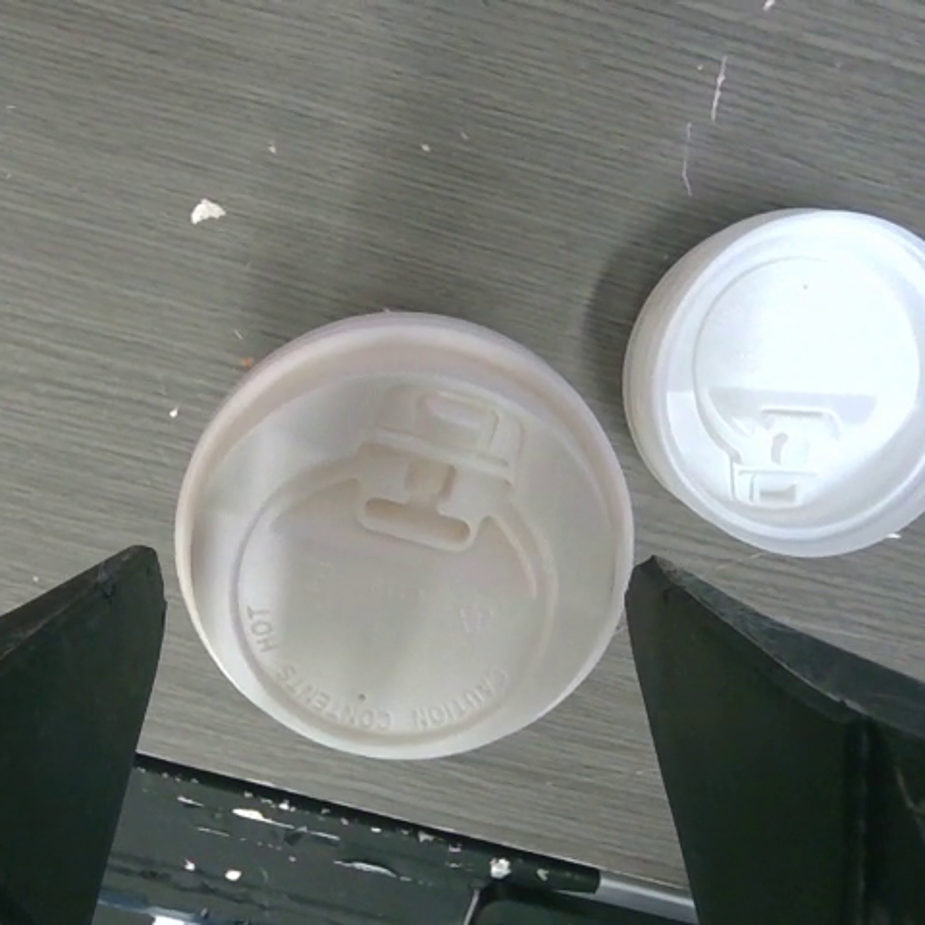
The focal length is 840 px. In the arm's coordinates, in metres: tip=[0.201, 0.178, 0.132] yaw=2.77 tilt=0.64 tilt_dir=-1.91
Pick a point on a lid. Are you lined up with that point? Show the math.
Lid: at (808, 357)
Going straight down, the gripper lands at: (394, 565)
Gap right in the image: about 0.106 m
Gap up in the image: about 0.031 m
Image right, in the arm's axes = (cos(yaw), sin(yaw)) = (cos(2.77), sin(2.77)) = (-0.932, 0.363)
Image up, in the arm's axes = (-sin(yaw), cos(yaw)) = (-0.363, -0.932)
Move = gap right * image right + gap up * image up = 0.106 * (-0.932, 0.363) + 0.031 * (-0.363, -0.932) = (-0.110, 0.010) m
Target = tip + move = (0.201, 0.178) + (-0.110, 0.010) = (0.091, 0.188) m
Distance to move = sqrt((-0.110)^2 + 0.010^2) = 0.110 m
Lined up (within 0.02 m)? 0.110 >= 0.02, so no
